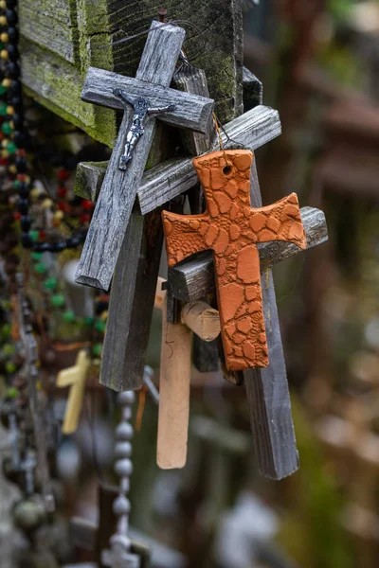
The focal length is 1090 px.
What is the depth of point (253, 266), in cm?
61.3
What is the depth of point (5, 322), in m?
0.91
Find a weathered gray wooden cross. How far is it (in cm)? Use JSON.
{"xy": [199, 281], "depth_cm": 60.8}
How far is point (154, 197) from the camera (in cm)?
60.4
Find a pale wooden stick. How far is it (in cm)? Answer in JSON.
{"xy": [173, 393], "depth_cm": 69.3}
